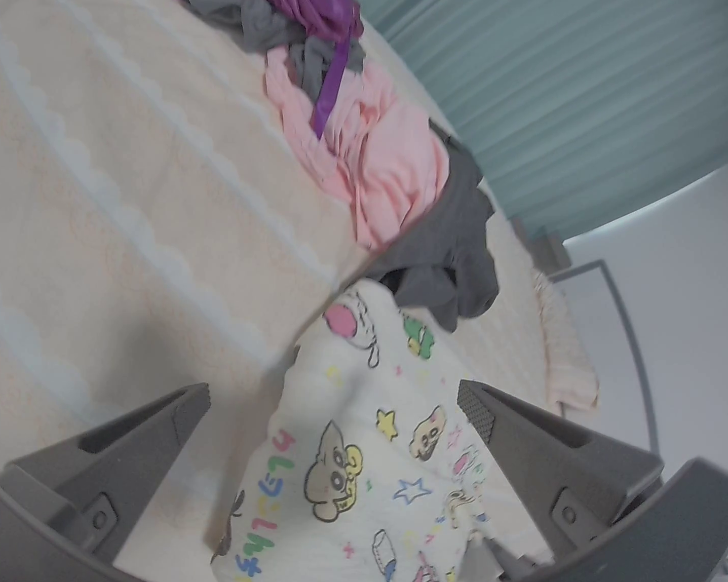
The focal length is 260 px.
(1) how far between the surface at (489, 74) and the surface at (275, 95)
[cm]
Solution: Somewhere around 144.0cm.
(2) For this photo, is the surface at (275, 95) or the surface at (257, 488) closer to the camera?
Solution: The surface at (257, 488), it seems.
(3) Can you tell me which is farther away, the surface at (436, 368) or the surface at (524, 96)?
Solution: The surface at (524, 96).
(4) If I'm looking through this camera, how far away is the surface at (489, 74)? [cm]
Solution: Approximately 102.5cm.
